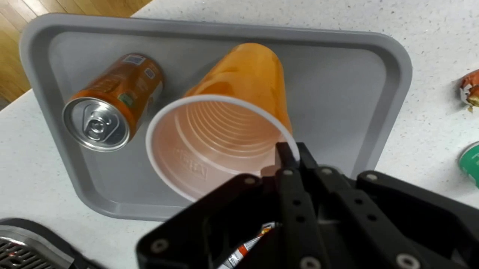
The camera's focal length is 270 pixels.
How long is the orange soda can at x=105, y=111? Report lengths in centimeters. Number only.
10.9
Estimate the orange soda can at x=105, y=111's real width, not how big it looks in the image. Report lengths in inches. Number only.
2.2
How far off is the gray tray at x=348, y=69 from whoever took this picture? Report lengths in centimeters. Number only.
29.8
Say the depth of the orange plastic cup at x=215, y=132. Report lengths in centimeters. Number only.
20.8
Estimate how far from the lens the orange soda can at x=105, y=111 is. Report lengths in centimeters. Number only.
21.9
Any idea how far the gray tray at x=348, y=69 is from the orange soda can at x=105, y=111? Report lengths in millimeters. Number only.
244
